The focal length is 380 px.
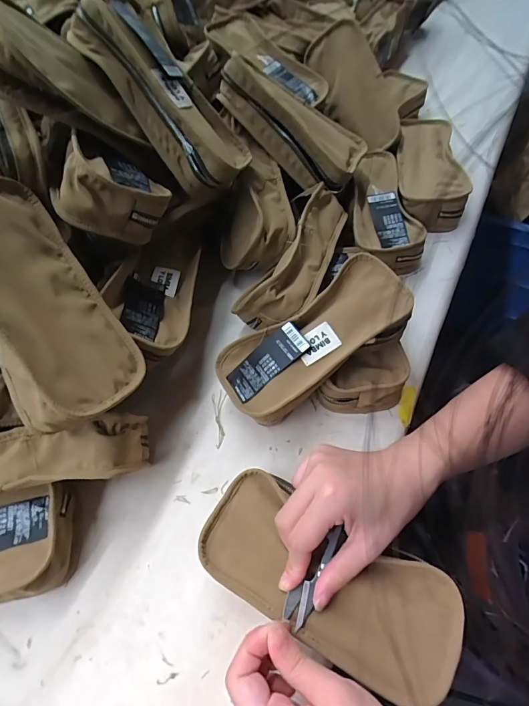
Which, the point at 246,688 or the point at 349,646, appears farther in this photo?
the point at 349,646

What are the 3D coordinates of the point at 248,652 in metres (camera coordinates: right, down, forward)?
(-0.010, 0.185, 0.232)

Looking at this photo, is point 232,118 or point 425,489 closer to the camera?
point 425,489

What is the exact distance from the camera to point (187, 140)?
0.368 m

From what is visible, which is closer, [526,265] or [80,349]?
[80,349]

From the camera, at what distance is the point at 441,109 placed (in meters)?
0.670

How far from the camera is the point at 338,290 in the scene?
1.196 feet

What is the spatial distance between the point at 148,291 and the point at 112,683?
0.332 meters

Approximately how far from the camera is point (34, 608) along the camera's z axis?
0.318 m

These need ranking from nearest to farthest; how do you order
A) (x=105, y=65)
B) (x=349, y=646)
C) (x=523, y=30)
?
(x=349, y=646) → (x=105, y=65) → (x=523, y=30)

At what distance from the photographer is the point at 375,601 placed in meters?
0.266

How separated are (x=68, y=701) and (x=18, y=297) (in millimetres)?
303

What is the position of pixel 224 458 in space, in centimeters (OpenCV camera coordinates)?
(-4.0, 10.4, 37.1)

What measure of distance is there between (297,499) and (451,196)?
16.46 inches

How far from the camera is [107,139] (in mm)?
340

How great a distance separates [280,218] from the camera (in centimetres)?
42.2

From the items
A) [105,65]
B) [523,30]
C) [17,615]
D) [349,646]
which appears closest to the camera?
[349,646]

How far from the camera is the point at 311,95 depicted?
1.692 feet

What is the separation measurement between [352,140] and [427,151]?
117mm

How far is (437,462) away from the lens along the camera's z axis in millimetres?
294

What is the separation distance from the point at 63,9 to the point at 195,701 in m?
0.685

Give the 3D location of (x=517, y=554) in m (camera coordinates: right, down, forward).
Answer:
(0.245, 0.195, 0.365)

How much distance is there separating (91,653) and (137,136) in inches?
17.78
